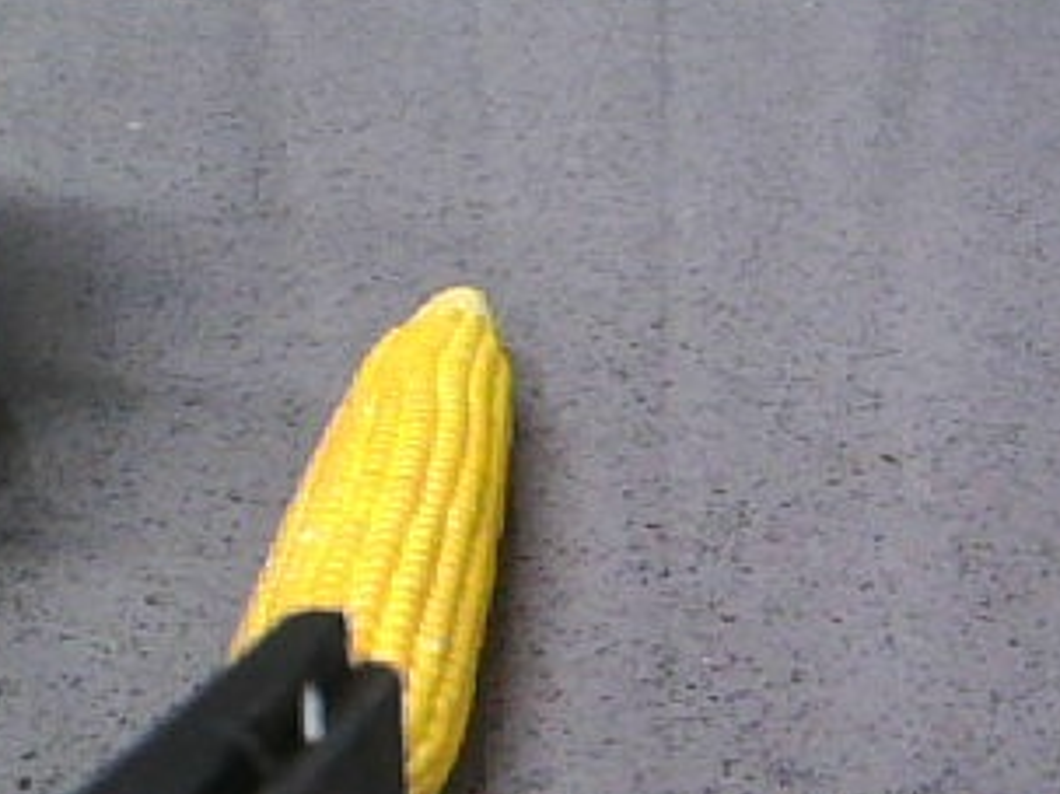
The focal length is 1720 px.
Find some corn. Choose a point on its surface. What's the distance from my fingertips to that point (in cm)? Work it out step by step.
Where the fingertips would meet: at (824, 718), depth ≈ 11.7 cm
Corn: at (390, 529), depth ≈ 37.8 cm
Forward = object depth - fingertip depth = 37.8 - 11.7 = 26.1 cm
Right of the fingertips ≈ -8.8 cm
Down from the fingertips ≈ 3.0 cm
Total distance = √(forward² + right² + down²) = √(26.1² + (-8.8)² + 3.0²) = 27.7 cm
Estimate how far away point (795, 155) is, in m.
0.63
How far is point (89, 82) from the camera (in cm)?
65.4
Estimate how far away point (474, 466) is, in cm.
41.2
